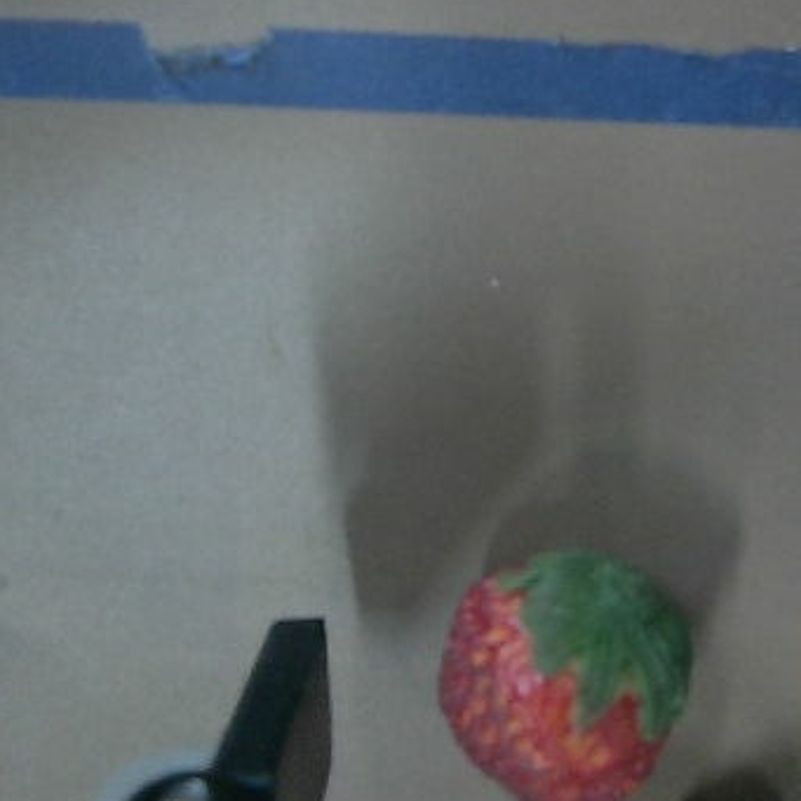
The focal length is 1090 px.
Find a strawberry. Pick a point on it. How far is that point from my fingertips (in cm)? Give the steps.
Where the fingertips would meet: at (568, 664), depth ≈ 16.0 cm
Strawberry: at (567, 654), depth ≈ 13.7 cm
Ahead = object depth − fingertip depth = 13.7 − 16.0 = -2.3 cm
Right of the fingertips ≈ -0.2 cm
Down from the fingertips ≈ -1.0 cm
Total distance = √(ahead² + right² + down²) = √((-2.3)² + (-0.2)² + (-1.0)²) = 2.5 cm
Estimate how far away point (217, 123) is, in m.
0.139
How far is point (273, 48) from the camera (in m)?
0.135
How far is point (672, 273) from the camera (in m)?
0.143
